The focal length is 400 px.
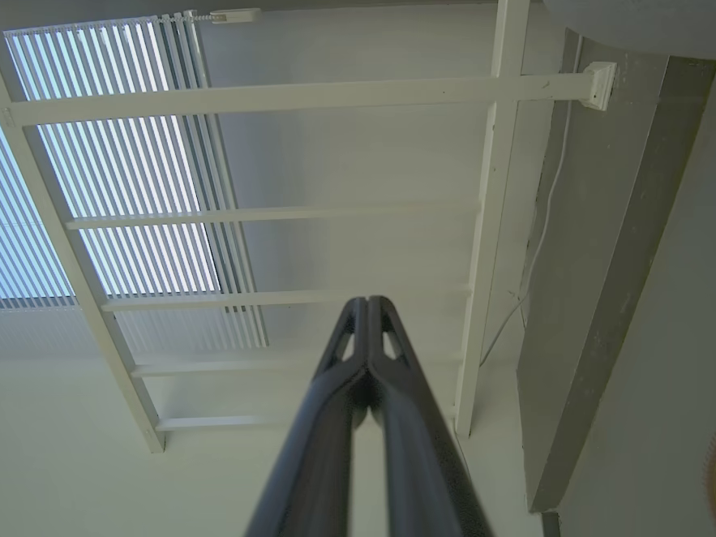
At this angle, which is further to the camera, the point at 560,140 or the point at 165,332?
the point at 165,332

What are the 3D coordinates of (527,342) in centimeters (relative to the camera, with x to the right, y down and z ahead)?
(44.4, 19.4, 102.4)

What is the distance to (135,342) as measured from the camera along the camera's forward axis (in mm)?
1066

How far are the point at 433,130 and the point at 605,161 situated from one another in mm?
387

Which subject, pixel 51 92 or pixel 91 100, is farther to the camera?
pixel 51 92

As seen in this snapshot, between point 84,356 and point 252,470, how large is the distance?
667 mm

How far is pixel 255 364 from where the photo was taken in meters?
1.005

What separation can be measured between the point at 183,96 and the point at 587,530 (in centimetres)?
123.8

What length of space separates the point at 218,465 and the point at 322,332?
456 millimetres

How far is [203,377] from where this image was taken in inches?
44.82

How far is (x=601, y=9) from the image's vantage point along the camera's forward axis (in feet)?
0.932

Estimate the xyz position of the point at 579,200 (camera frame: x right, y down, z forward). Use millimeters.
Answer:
(425, -130, 754)

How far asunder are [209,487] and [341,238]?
754mm

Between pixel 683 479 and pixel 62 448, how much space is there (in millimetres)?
1461

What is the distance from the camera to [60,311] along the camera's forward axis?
1.148 m

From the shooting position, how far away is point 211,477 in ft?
3.423

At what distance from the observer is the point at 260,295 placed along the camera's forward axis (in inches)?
34.04

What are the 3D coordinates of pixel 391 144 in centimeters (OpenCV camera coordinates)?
(8.1, -29.6, 94.9)

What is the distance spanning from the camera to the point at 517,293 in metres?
1.105

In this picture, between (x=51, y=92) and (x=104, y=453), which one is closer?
(x=51, y=92)

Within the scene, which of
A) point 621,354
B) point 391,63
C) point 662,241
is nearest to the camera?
point 662,241

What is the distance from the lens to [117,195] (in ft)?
2.792

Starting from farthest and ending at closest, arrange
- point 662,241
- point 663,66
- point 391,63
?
point 391,63, point 662,241, point 663,66
